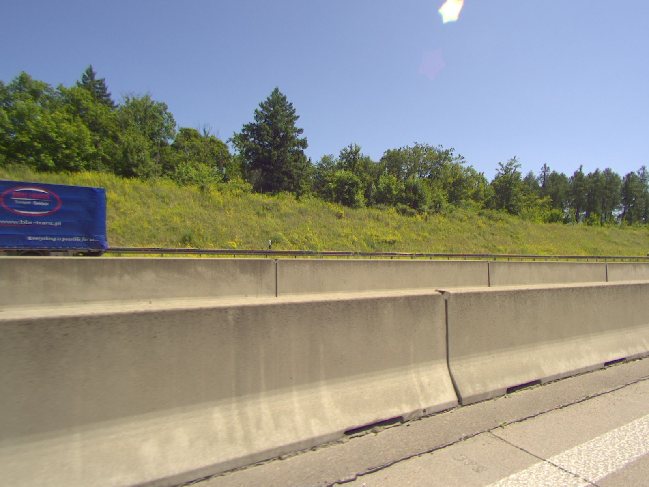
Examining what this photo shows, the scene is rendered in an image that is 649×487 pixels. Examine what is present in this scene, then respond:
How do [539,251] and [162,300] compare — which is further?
[539,251]

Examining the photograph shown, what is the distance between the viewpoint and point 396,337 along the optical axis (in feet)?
11.5

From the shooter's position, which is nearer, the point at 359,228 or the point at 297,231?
the point at 297,231

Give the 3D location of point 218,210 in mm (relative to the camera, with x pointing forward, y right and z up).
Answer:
(31413, -8273, 2457)

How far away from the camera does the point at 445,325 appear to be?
12.7 feet

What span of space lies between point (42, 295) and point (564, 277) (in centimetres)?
1316

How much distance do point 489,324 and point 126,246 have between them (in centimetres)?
1402

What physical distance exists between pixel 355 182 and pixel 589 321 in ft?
125

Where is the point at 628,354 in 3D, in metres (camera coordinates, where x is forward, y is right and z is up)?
(5.49, 4.20, -1.48)

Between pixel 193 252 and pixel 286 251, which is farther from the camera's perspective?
pixel 286 251

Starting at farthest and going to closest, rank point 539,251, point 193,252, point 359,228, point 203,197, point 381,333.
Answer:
point 539,251
point 359,228
point 203,197
point 193,252
point 381,333

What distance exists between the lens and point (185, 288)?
648cm

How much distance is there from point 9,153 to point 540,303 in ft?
116

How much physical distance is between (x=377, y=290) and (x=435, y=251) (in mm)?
30321

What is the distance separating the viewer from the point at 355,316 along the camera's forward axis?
3290 millimetres

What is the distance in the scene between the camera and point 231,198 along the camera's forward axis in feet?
110

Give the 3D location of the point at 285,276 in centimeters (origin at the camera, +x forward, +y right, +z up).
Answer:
(740, -72, -58)

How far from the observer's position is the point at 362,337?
3.28 meters

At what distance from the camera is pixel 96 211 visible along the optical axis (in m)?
14.3

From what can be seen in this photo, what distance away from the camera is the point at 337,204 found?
40.5m

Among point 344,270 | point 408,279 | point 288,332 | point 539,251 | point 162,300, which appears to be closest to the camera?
point 288,332

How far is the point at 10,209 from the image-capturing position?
43.1ft

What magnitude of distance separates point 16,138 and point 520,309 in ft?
113
